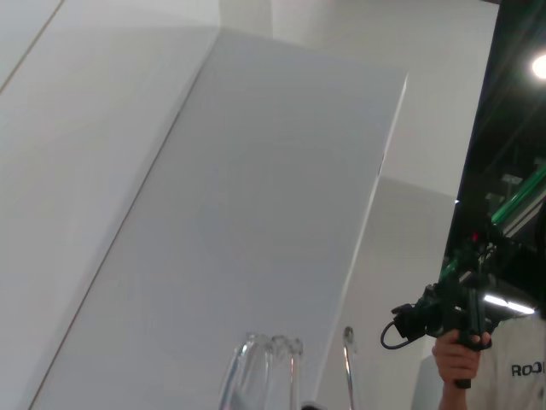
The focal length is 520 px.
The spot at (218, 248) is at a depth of 33.0in.
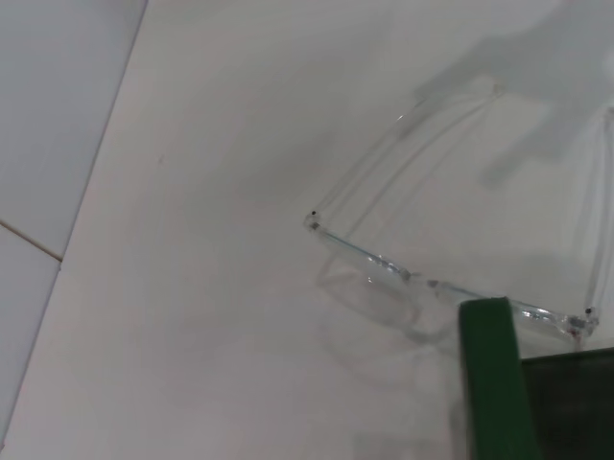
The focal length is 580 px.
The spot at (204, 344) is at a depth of 13.2in.
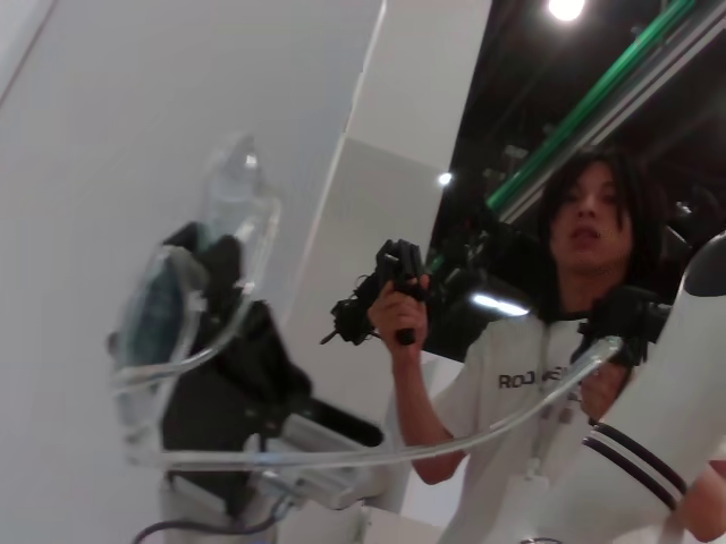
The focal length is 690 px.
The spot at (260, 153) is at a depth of 32.7in.
